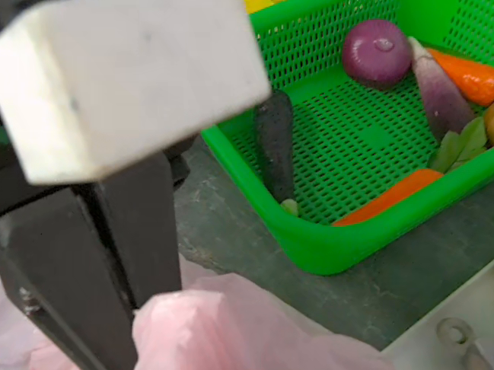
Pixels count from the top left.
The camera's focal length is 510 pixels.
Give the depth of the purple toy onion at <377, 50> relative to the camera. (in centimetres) 54.3 centimetres
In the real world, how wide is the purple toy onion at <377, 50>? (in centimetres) 7.3 centimetres
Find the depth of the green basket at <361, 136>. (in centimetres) 52.9 centimetres
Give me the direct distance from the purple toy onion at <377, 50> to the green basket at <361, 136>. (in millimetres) 88 millimetres
